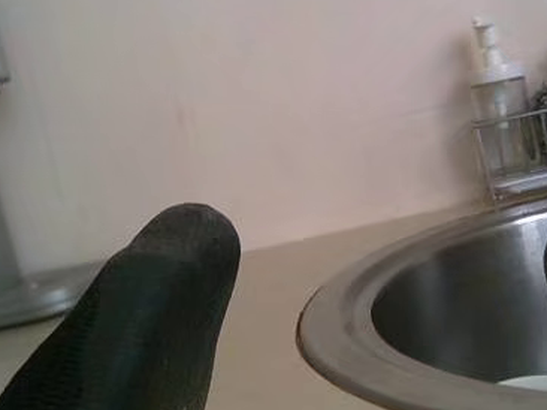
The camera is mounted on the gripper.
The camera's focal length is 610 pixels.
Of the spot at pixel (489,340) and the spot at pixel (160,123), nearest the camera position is the spot at pixel (489,340).
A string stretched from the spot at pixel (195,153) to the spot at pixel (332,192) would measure 16.4 cm.
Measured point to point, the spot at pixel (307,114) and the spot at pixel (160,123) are 17.0 cm apart.
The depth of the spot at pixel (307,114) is 67.3 cm.
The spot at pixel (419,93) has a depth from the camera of 63.9 cm.
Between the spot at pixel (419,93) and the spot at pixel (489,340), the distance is 27.2 cm.
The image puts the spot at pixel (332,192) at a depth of 68.5 cm.
